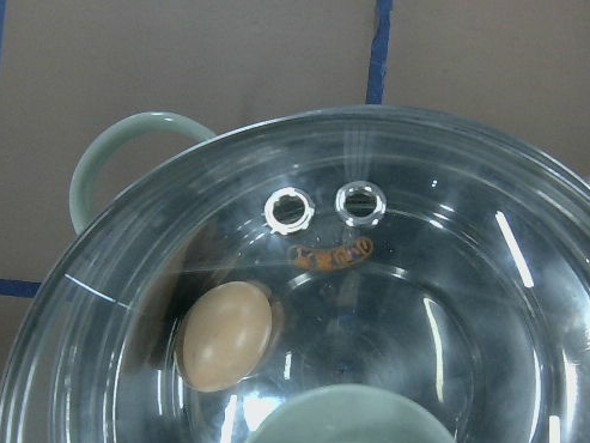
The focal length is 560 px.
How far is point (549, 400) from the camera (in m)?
0.247
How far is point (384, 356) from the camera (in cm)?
28.7
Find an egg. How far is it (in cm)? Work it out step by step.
Position in the image: (227, 326)
Endpoints: (212, 391), (239, 282)
Apparent span = sqrt((239 - 212)^2 + (391 - 282)^2) = 112 px
Real span: about 5.4 cm
Distance = focal length * real span / apparent span = 560 * 5.4 / 112 = 27.0 cm
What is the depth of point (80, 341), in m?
0.211
